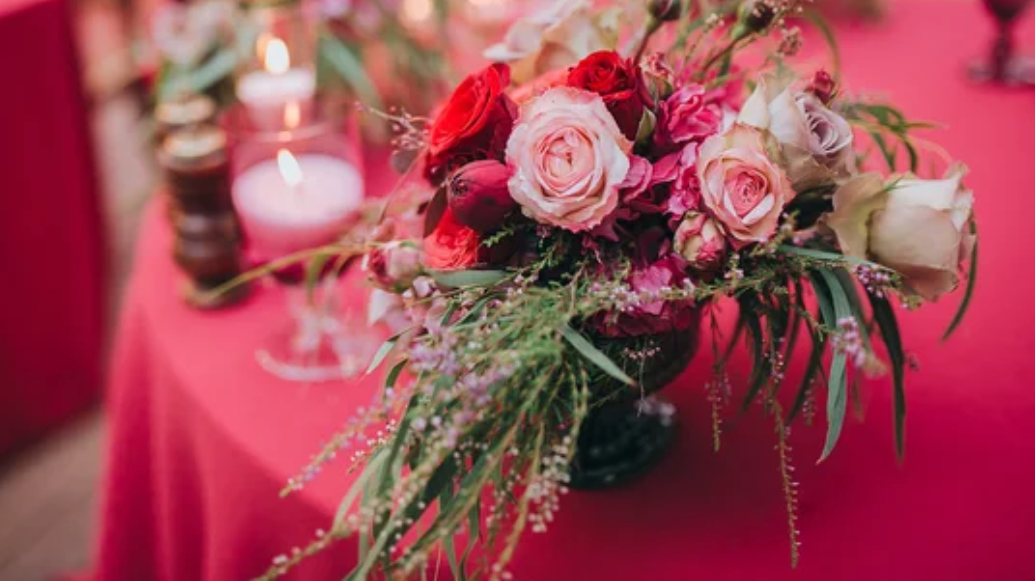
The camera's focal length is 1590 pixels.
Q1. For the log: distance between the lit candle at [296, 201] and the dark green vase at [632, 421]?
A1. ~27 centimetres

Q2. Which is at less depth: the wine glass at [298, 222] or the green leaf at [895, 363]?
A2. the green leaf

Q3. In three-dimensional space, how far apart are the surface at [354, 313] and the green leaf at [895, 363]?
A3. ~37 centimetres

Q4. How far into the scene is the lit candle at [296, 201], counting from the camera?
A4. ~104 centimetres

